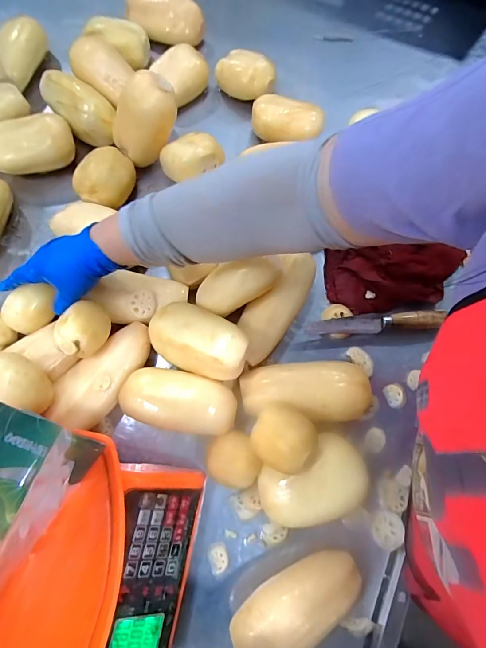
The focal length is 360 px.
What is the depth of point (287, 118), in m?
0.554
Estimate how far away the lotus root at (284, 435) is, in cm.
39.9
